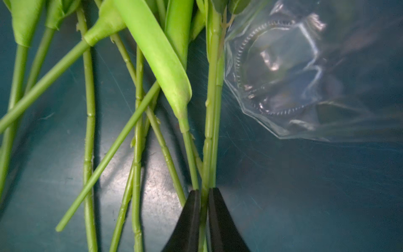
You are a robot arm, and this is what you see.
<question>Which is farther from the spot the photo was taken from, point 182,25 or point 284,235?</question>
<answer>point 284,235</answer>
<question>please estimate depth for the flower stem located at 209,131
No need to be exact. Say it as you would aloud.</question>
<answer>eleven centimetres</answer>
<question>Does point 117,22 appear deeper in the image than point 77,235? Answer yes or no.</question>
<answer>no</answer>
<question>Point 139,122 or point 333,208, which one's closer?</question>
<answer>point 139,122</answer>
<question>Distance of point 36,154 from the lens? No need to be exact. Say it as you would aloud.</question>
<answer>twelve centimetres</answer>
